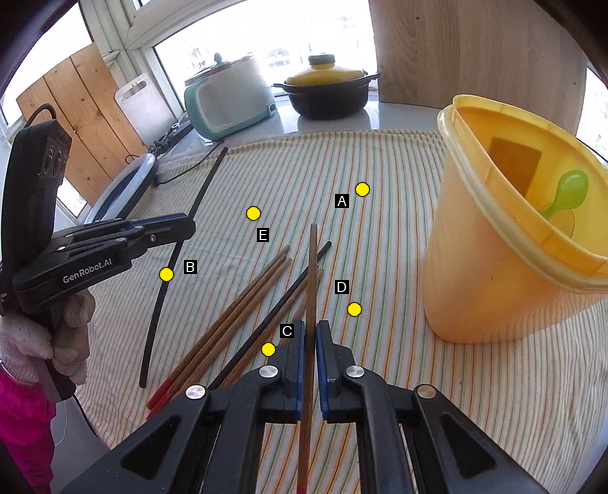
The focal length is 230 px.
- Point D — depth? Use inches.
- 7.1 inches.
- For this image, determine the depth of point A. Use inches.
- 9.6 inches.
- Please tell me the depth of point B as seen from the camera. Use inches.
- 9.2 inches.
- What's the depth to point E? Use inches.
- 10.1 inches.
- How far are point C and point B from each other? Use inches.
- 6.0 inches.
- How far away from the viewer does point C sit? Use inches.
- 6.9 inches.
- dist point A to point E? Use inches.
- 4.9 inches.
